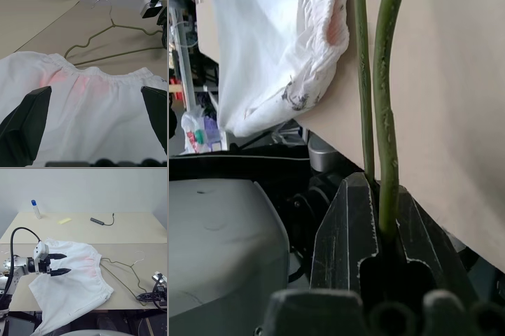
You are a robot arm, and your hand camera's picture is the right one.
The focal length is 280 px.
Straight-line distance, the surface at (229, 263) to the surface at (444, 133): 0.209 m.
Comparing how far the surface at (229, 263) and the surface at (330, 180) are from the camera, the nearer is the surface at (229, 263).
The distance from the camera to the surface at (444, 133) is 0.124 m.
Seen from the camera, of the surface at (228, 112) and the surface at (275, 243) the further one is the surface at (228, 112).
The depth of the surface at (274, 37) is 0.244 m.
Measured from the camera, the surface at (478, 213) is 0.118 m away.
The distance separating the surface at (478, 213) and the surface at (228, 112) is roughly 0.327 m.
